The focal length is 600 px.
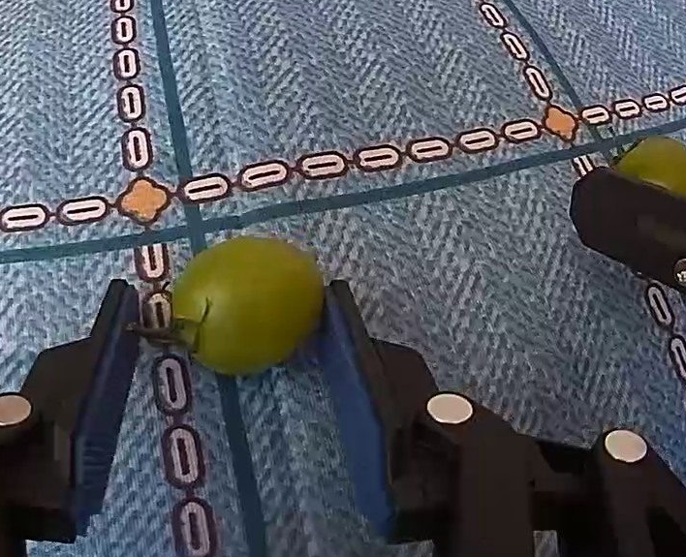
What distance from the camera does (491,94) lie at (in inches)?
6.91

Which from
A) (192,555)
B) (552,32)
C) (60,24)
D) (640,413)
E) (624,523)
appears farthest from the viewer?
(552,32)

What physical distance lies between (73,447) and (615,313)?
0.13 metres

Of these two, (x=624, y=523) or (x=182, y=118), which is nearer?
(x=624, y=523)

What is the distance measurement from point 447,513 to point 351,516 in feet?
0.16

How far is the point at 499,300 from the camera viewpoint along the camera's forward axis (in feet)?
0.47

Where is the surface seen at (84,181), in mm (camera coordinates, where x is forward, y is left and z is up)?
(142, 66, 24)

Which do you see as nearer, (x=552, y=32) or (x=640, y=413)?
(x=640, y=413)

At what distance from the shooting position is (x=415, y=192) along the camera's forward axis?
0.16 meters

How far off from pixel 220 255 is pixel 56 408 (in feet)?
0.15

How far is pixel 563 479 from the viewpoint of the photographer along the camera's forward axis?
3.14 inches

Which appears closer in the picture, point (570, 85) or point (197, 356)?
point (197, 356)

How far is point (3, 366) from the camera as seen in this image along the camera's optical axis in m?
0.12

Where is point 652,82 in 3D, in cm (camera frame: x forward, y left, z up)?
(19.2, -11.8, 6.4)

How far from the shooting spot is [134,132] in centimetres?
14.9

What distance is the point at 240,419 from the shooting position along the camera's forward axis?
0.12 metres

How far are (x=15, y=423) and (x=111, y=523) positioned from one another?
4.6 centimetres

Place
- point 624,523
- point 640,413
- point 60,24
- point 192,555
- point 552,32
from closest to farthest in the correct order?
point 624,523 < point 192,555 < point 640,413 < point 60,24 < point 552,32

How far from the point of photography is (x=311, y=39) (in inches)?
6.88

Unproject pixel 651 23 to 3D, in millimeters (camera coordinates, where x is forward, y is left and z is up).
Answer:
(204, -131, 93)

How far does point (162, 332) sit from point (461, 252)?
75mm

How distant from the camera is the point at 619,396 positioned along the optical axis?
0.14m

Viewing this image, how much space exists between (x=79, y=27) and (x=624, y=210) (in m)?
0.17
